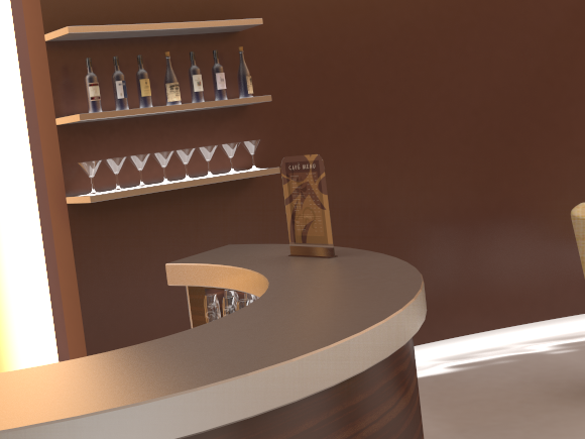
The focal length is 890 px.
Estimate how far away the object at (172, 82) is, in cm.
502.8
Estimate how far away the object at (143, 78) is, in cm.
492.3
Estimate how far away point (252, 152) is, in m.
5.236
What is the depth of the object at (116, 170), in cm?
482.6
